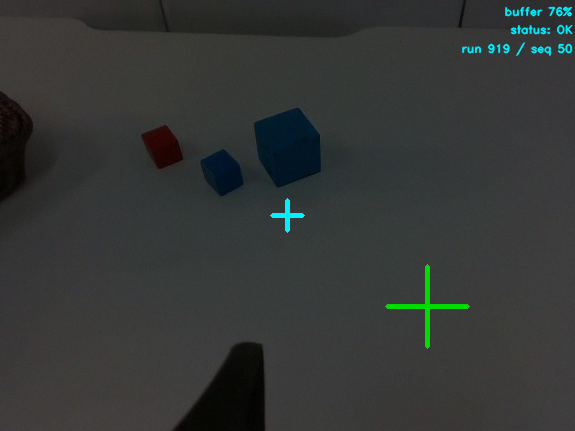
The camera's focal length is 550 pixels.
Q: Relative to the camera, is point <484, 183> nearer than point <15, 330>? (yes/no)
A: No.
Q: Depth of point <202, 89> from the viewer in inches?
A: 26.1 in.
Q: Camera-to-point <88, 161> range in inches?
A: 23.2 in.
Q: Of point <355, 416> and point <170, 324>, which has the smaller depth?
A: Point <355, 416>.
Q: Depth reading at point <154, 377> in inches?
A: 16.6 in.
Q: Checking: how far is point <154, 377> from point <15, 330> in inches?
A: 5.2 in.
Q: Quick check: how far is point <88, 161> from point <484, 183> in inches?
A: 16.1 in.
